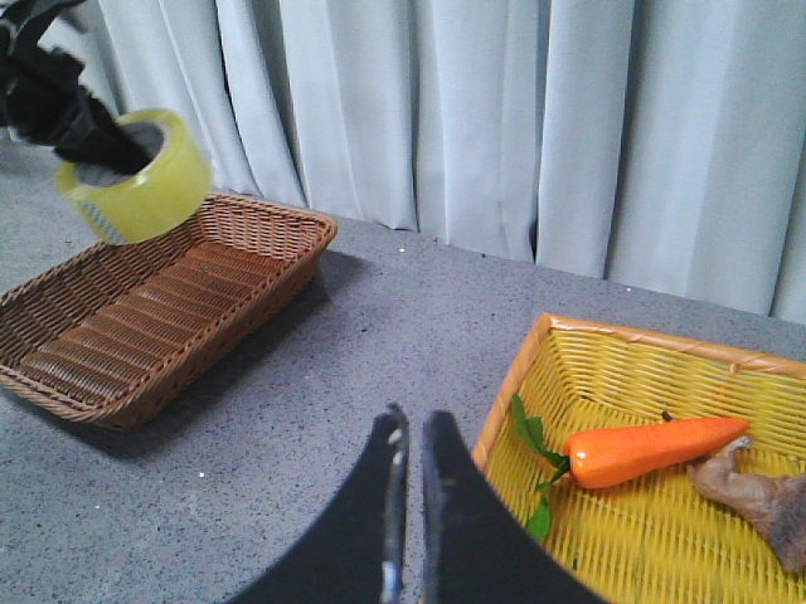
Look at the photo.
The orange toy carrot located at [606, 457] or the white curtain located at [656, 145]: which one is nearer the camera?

The orange toy carrot

